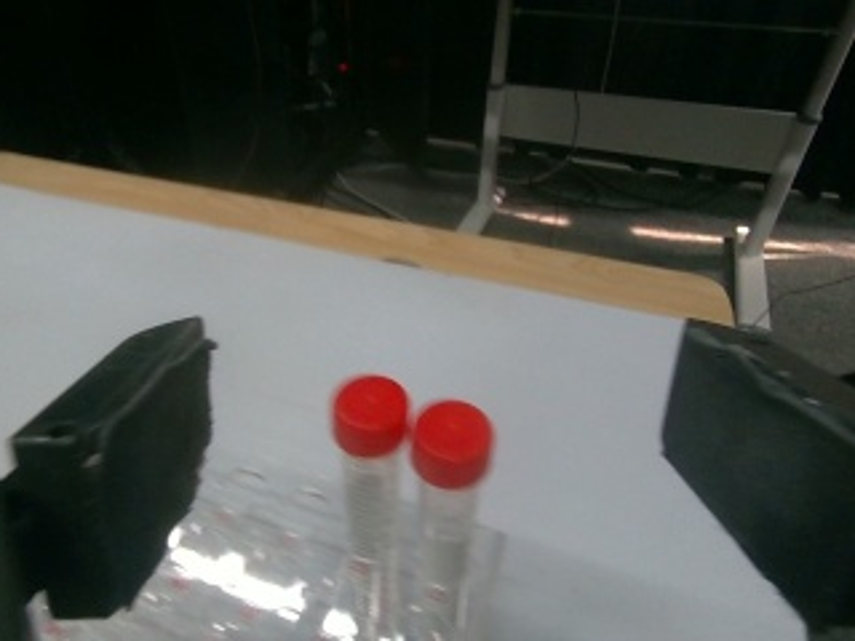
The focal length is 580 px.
### Tell me the width of the red cap at (452, 444) in the real world.
0.7 inches

### Find the distance between the red cap at (452, 444) and the camera.
5.5 inches

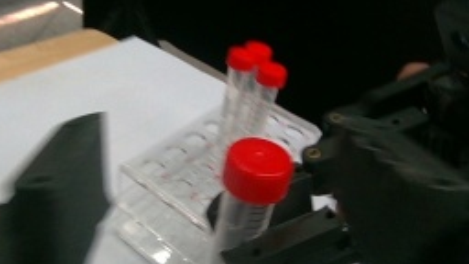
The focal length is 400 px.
### Find the distance between the red cap at (259, 167) and the camera.
4.6 inches

